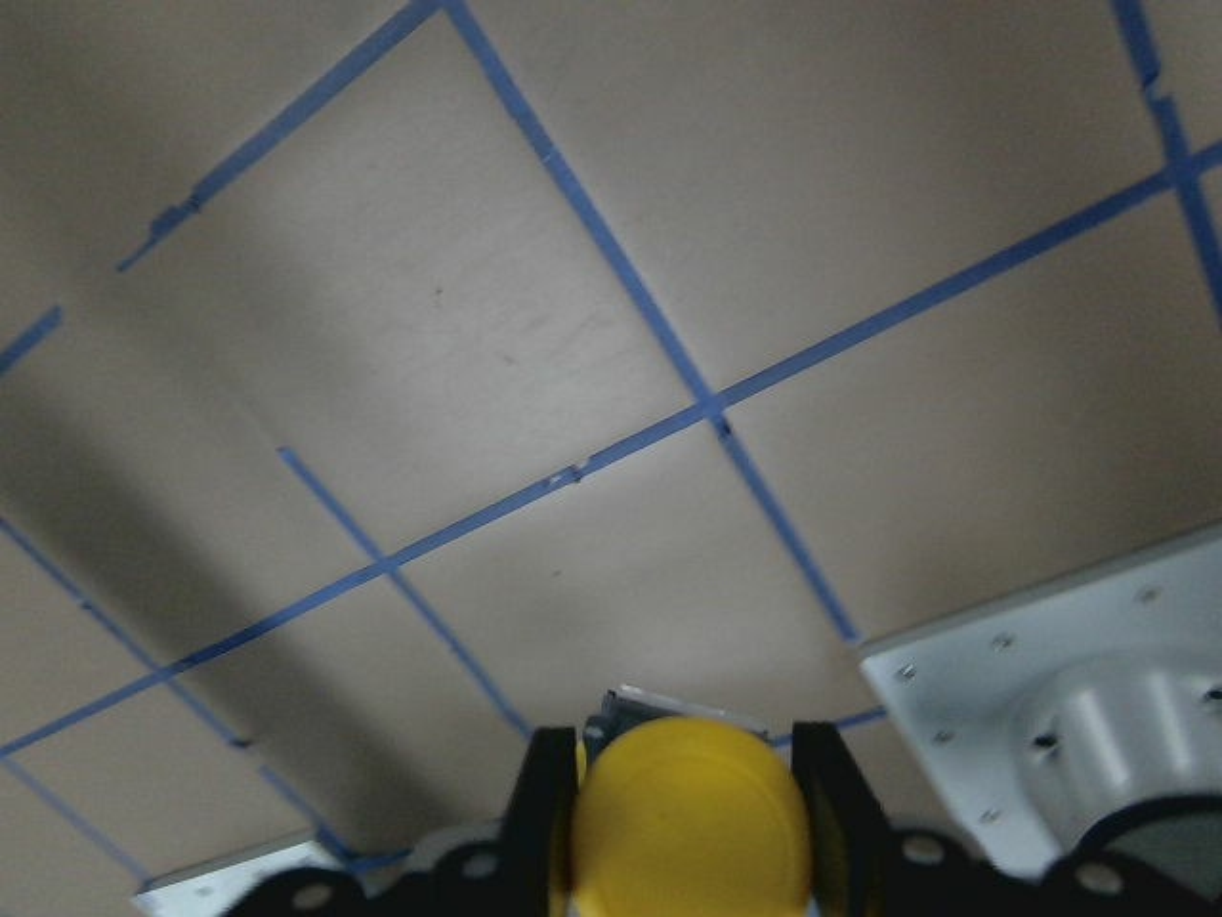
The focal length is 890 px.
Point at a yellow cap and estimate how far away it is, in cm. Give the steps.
Location: (690, 816)
Edges: (573, 817), (806, 817)
Size in the image = 806 - 573 = 233 px
Real size ~ 3.8 cm
Depth = focal length * real size / size in the image = 890 * 3.8 / 233 = 14.5 cm
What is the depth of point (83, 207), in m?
0.481
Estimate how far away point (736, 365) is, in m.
0.469
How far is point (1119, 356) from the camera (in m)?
0.434
